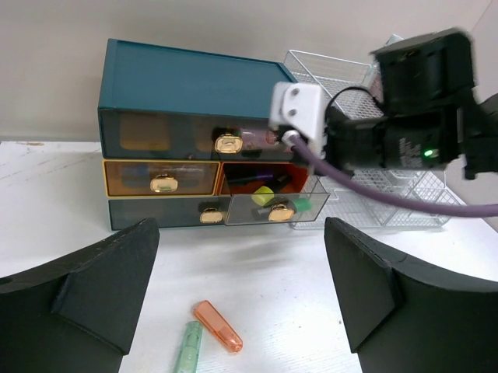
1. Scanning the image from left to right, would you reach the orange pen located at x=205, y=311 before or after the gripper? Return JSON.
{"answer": "before"}
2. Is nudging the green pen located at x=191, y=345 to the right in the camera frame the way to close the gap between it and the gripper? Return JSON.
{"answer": "yes"}
